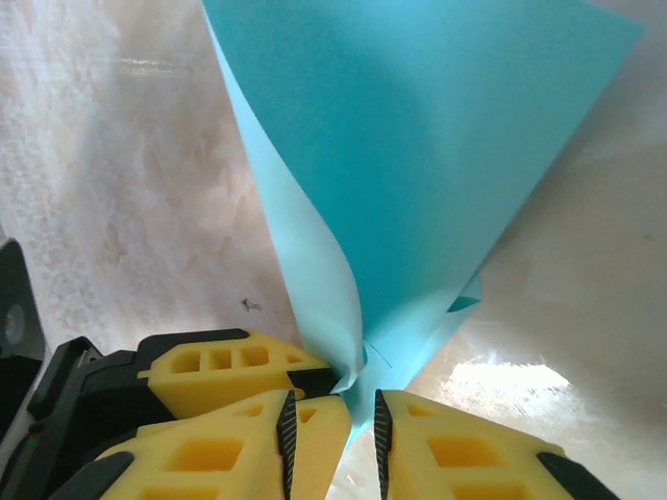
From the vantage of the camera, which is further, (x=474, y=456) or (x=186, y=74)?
(x=186, y=74)

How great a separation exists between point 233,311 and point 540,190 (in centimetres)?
14.6

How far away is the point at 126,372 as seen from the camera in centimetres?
13.5

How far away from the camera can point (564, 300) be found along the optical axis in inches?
3.47

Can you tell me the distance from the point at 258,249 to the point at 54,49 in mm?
221

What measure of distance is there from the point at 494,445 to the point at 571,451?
4.6 cm

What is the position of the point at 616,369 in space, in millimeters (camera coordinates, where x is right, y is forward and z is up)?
(59, 85, -24)

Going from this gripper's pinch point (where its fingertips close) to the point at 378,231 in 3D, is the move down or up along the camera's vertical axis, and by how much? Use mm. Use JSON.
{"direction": "up", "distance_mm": 41}

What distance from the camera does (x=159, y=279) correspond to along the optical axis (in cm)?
24.5

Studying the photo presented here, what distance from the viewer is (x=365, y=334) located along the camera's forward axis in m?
0.121

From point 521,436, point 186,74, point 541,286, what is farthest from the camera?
point 186,74

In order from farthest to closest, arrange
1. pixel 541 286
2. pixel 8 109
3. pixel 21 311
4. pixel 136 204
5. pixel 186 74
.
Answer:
1. pixel 8 109
2. pixel 136 204
3. pixel 186 74
4. pixel 21 311
5. pixel 541 286

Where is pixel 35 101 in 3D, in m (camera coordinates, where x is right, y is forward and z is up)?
(-0.238, 0.324, 0.122)

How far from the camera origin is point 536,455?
0.202 ft

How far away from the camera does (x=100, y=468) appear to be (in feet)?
0.197

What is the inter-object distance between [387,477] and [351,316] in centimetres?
4.7

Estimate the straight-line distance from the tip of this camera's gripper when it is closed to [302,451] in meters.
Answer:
0.028

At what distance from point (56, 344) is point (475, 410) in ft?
2.284

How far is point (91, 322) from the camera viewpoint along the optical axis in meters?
0.411

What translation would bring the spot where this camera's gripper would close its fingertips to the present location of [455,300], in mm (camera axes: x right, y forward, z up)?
(31, 14, 23)

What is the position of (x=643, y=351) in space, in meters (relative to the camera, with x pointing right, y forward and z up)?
(0.061, 0.080, -0.019)

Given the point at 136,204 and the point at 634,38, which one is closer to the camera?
the point at 634,38

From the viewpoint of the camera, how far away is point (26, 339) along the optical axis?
120 mm

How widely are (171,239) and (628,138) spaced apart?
20.2 centimetres

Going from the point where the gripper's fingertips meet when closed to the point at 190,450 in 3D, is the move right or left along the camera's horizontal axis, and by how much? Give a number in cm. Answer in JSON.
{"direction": "left", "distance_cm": 2.5}

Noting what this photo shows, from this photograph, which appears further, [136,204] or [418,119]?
[136,204]

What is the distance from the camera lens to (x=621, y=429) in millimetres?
88
